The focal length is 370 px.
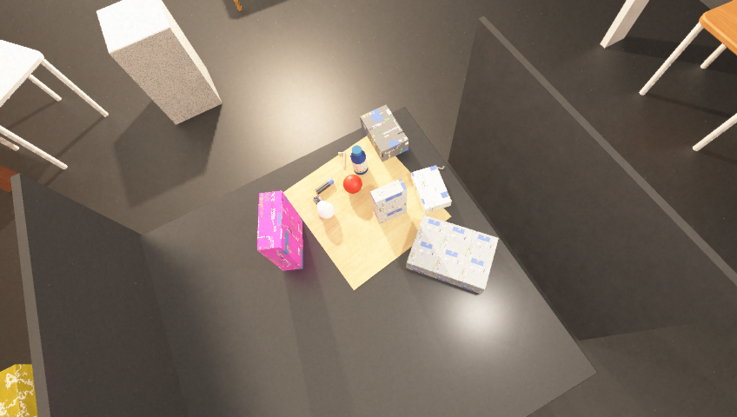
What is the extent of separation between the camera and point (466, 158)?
166.3 cm

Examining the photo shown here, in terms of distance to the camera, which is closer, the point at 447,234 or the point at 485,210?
the point at 447,234

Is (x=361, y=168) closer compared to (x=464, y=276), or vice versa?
(x=464, y=276)

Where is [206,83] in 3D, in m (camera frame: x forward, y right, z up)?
(2.003, -0.879, 0.677)

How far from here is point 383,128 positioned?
1181 millimetres

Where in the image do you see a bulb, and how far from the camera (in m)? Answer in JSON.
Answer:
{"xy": [323, 208], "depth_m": 1.101}

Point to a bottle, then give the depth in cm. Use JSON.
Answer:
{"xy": [359, 160], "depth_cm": 111.2}

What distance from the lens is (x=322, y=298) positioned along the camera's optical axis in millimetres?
1047

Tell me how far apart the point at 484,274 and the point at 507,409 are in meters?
0.328

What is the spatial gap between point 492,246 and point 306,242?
0.536m

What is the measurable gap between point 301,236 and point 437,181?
44.4cm

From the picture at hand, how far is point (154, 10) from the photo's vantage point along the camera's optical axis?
172.7 cm

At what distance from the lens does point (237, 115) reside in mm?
2118

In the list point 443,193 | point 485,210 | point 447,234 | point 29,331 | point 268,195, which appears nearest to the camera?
point 29,331

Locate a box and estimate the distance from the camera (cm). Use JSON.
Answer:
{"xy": [430, 188], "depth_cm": 111.2}

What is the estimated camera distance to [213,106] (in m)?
2.147

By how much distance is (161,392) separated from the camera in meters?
0.901

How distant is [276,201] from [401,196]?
0.331 metres

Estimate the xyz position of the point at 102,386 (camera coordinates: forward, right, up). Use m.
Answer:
(0.740, -0.534, -0.356)

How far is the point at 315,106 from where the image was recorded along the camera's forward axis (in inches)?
82.52
